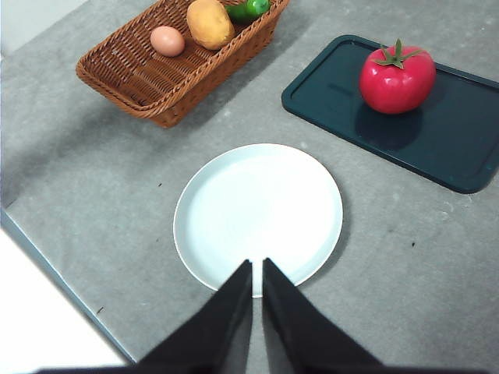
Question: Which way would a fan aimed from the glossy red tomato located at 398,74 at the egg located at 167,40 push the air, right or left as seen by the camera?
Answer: left

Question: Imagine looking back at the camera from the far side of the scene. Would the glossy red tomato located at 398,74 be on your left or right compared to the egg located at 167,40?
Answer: left

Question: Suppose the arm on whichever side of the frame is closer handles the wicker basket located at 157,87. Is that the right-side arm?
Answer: no

